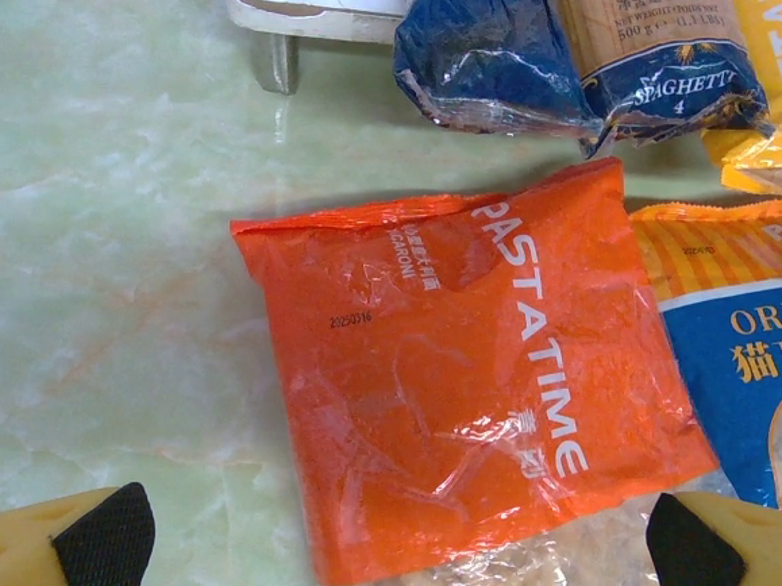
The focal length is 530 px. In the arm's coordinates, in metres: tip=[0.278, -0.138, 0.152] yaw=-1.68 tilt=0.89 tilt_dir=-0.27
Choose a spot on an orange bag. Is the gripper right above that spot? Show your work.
Orange bag: pixel (463, 386)
Where the gripper would land: (347, 502)
Error right in the picture ≈ 0.040 m
Error up in the picture ≈ 0.041 m
Picture right, in the arm's axes = (cos(yaw), sin(yaw)) = (cos(-1.68), sin(-1.68)) = (-0.109, -0.994)
Picture up, in the arm's axes = (-sin(yaw), cos(yaw)) = (0.994, -0.109)
Move = error right · picture right + error up · picture up = 0.040 · (-0.109, -0.994) + 0.041 · (0.994, -0.109) = (0.036, -0.044) m
New position = tip + move = (0.278, -0.138) + (0.036, -0.044) = (0.314, -0.182) m
Distance to move = √(0.036² + (-0.044)²) = 0.057 m
Lined up (within 0.02 m)? 0.057 ≥ 0.02, so no
